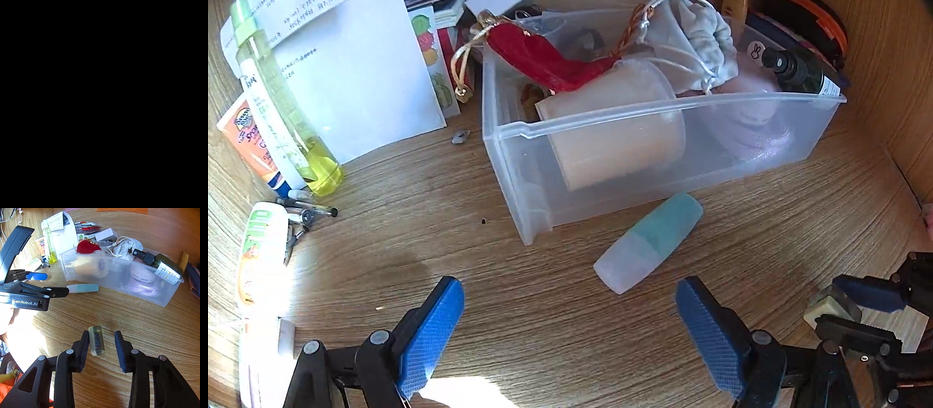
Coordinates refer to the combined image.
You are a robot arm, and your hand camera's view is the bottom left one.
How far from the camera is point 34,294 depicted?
0.10m

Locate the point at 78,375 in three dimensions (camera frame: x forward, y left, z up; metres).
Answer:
(0.098, 0.028, -0.087)

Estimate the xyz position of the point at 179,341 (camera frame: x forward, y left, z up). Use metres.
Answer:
(0.114, -0.137, -0.057)

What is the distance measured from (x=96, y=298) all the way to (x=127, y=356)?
0.14 m

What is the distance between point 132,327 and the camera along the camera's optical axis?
142 mm

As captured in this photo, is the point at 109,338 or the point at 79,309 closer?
the point at 109,338

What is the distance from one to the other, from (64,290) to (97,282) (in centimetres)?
7.7

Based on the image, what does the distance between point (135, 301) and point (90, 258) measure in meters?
0.12

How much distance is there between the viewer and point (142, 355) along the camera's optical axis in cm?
6.8

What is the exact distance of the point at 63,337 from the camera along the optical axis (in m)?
0.14

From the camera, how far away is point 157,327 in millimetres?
138

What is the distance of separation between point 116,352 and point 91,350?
0.127 ft

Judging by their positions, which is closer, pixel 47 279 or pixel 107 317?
pixel 107 317

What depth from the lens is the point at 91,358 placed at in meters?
0.11

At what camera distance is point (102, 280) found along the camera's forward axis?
19.1 centimetres

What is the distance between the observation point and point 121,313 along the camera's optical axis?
162mm

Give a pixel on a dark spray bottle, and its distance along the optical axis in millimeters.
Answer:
(158,265), 118 millimeters

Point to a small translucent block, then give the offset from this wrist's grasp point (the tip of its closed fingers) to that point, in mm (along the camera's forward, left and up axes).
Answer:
[96, 341], offset (-26, 7, 2)

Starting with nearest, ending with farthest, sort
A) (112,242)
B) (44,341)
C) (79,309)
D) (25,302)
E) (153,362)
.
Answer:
(153,362) → (25,302) → (44,341) → (79,309) → (112,242)
